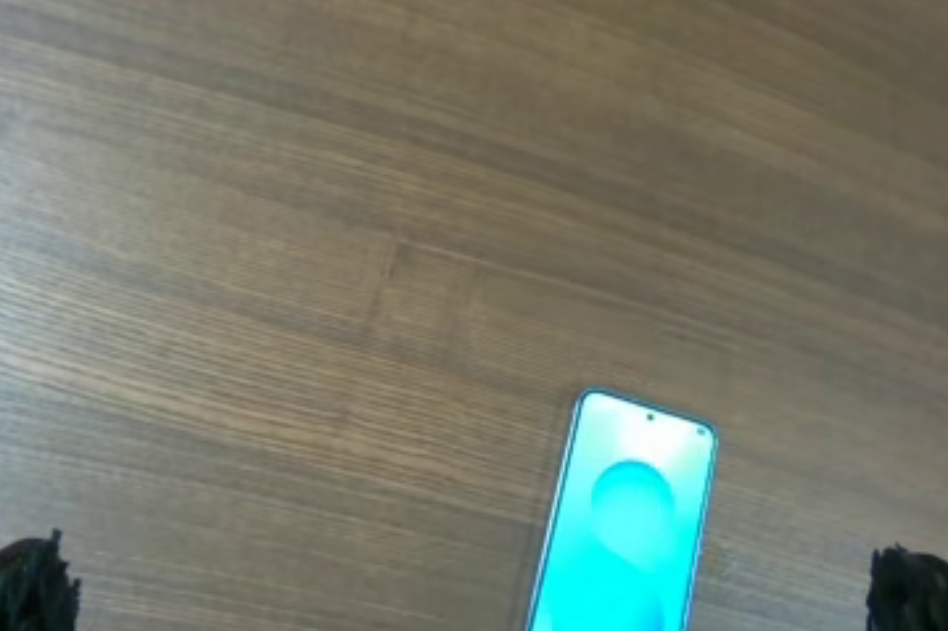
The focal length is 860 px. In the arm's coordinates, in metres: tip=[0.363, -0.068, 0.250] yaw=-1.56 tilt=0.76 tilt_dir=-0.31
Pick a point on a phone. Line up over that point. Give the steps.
Phone: at (624, 534)
Where the gripper would land: (296, 532)
Offset right in the picture ~ 0.141 m
Offset up in the picture ~ -0.001 m
Picture right, in the arm's axes = (cos(yaw), sin(yaw)) = (cos(-1.56), sin(-1.56)) = (0.011, -1.000)
Picture up, in the arm's axes = (-sin(yaw), cos(yaw)) = (1.000, 0.011)
Move = offset right * picture right + offset up * picture up = 0.141 * (0.011, -1.000) + (-0.001) * (1.000, 0.011) = (0.001, -0.141) m
Goal = tip + move = (0.363, -0.068) + (0.001, -0.141) = (0.364, -0.209) m
Distance to move = sqrt(0.001**2 + (-0.141)**2) = 0.141 m
Lined up before moving (within 0.02 m)? 0.141 >= 0.02, so no
